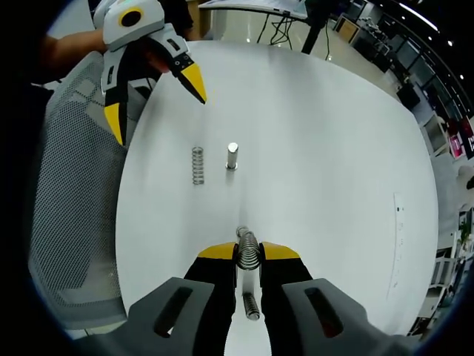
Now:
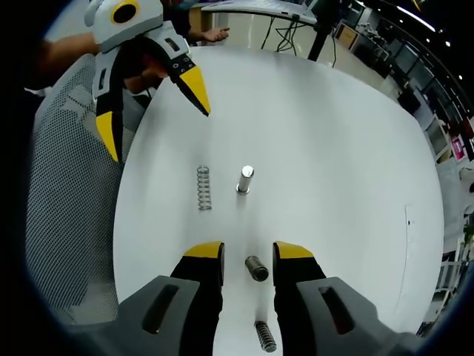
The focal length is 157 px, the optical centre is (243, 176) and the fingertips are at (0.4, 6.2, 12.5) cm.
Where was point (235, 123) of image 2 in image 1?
[228, 110]
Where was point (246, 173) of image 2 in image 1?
[232, 149]
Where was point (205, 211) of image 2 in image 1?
[198, 185]
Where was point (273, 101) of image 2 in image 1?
[264, 92]
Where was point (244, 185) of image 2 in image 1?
[232, 162]
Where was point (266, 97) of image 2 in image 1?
[257, 88]
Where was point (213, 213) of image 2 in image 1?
[205, 187]
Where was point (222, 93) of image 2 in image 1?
[218, 85]
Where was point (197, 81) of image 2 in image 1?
[196, 76]
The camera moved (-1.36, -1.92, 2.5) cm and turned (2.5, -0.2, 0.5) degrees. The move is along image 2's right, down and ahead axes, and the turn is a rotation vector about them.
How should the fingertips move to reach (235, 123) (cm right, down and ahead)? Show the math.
In image 1: (228, 110)
Lens distortion: small
Corrected for the turn = (228, 110) rotated by (-2.5, 0.2, -0.5) degrees = (228, 118)
Disparity in x = 228 − 235 = -7 px, too small to triangulate
Depth by eye ≈ 23.3 cm
Right of the camera ≈ -1.2 cm
Down from the camera ≈ -8.1 cm
From the fingertips = (right, down, depth) − fingertips = (-1.2, -8.1, 23.3) − (0.4, 6.2, 12.5) = (-1.6, -14.3, 10.8) cm
Between the fingers? no
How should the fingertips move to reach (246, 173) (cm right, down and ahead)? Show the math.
In image 1: (232, 149)
Lens distortion: small
Corrected for the turn = (232, 149) rotated by (-2.5, 0.2, -0.5) degrees = (232, 156)
Disparity in y = 156 − 173 = -17 px
Pixels from centre = 156 − 176 = -20 px
Depth = (focal length × move down − pixels from centre × move ahead) ÷ disparity = (157 × (-1.92) − (-20) × 2.5) ÷ (-17) = (-301.44 − (-50)) ÷ (-17) = -251.44 ÷ (-17) = 14.8 cm
Right of the camera = (x − centre x) × depth ÷ focal length = (246 − 243) × 14.8 ÷ 157 = 0.3 cm
Down from the camera = (y − centre y) × depth ÷ focal length = (173 − 176) × 14.8 ÷ 157 = -0.3 cm
From the fingertips = (right, down, depth) − fingertips = (0.3, -0.3, 14.8) − (0.4, 6.2, 12.5) = (-0.1, -6.5, 2.3) cm
Between the fingers? no
